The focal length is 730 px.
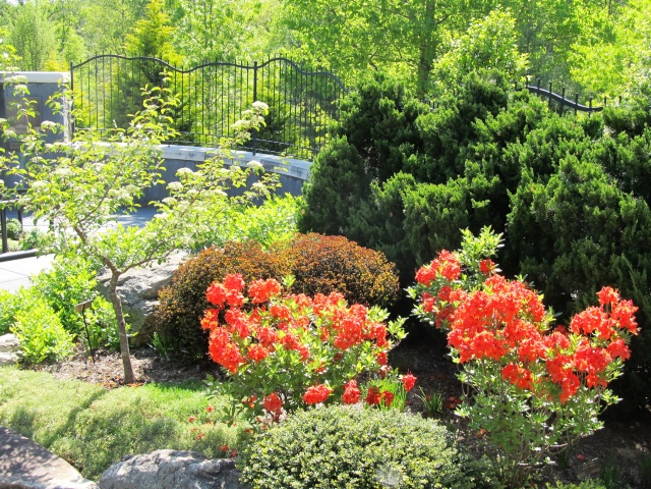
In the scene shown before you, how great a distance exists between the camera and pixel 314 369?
397 cm

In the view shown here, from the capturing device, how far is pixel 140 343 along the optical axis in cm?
639

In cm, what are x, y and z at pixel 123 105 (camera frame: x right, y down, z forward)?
(-471, -324, 1694)

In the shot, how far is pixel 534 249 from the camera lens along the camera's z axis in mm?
5137

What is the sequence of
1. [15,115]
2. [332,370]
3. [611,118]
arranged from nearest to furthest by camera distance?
1. [332,370]
2. [611,118]
3. [15,115]

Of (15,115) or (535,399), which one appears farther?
(15,115)

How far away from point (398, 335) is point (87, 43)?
48.0 metres

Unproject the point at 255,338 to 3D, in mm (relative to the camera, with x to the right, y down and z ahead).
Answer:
(-427, 576, 4449)

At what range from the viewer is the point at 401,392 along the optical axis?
459cm

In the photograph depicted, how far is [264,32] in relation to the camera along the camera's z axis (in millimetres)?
34406

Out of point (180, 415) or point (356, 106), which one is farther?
point (356, 106)

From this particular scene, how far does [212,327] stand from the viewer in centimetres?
422

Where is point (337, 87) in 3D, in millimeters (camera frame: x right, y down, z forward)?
(178, -2389, 11047)

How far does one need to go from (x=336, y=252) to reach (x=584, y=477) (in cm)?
259

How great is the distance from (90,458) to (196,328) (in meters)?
1.63

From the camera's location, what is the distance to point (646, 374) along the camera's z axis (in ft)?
14.6

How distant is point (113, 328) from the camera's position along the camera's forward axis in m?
6.25

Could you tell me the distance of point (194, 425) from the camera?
457 cm

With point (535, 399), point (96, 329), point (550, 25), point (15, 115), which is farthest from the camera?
point (550, 25)

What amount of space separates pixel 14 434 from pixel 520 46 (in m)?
20.7

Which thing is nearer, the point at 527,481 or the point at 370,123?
the point at 527,481

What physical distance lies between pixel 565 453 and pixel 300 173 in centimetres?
709

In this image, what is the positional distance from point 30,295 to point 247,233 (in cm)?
212
